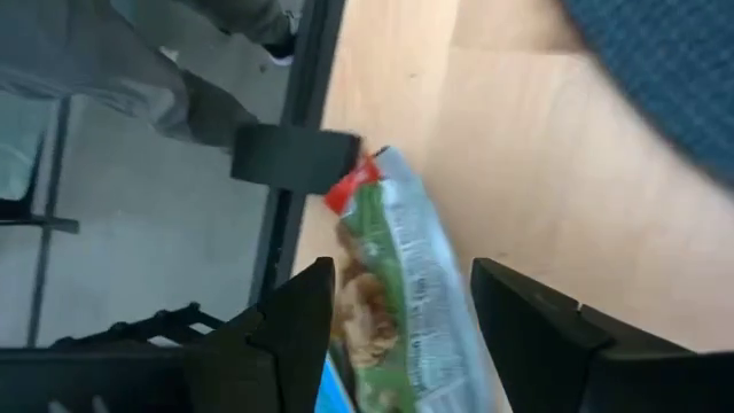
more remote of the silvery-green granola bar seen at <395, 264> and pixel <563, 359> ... silvery-green granola bar seen at <395, 264>
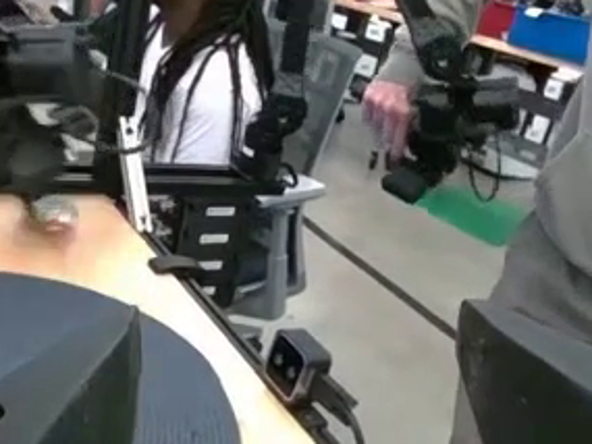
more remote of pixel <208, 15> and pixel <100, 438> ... pixel <208, 15>
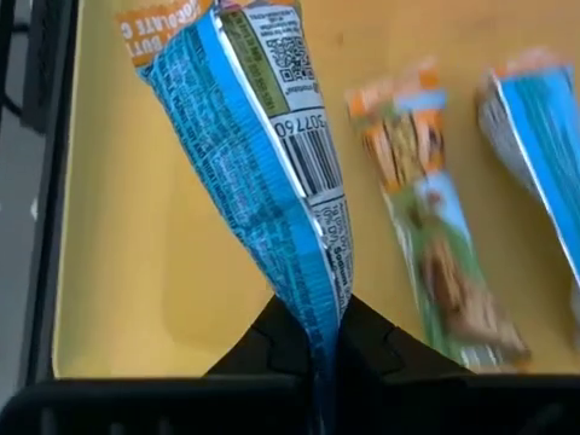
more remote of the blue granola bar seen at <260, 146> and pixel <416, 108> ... pixel <416, 108>
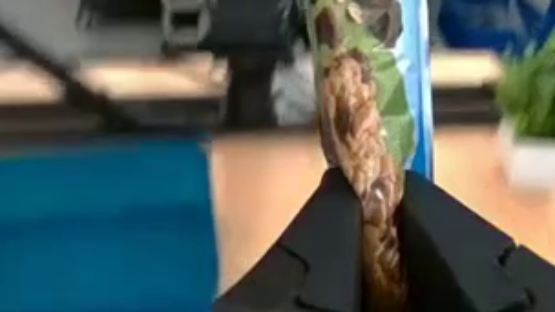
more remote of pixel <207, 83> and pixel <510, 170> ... pixel <207, 83>
